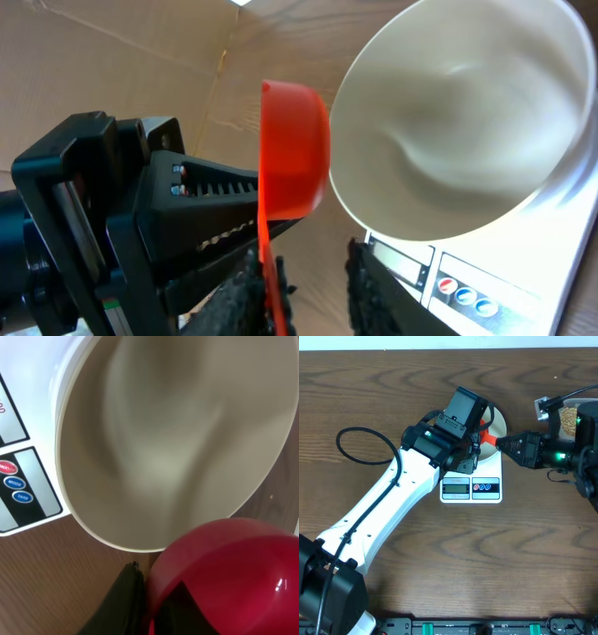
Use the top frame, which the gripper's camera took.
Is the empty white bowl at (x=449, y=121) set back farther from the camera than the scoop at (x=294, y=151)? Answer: yes
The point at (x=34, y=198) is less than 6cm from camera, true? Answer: no
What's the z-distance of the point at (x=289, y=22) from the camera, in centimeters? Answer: 59.8cm
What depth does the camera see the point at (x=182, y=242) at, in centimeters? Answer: 10.8cm
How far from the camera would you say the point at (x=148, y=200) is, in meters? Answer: 0.105m
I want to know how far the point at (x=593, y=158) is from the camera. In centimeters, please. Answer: 17.5cm
